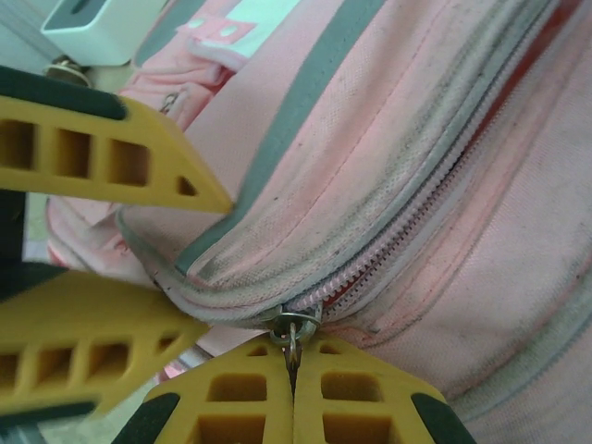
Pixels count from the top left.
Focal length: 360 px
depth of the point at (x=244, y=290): 92 millimetres
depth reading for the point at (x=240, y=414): 59 millimetres
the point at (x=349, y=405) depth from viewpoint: 60 millimetres
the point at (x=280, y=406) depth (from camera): 60 millimetres
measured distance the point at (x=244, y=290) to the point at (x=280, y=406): 36 millimetres
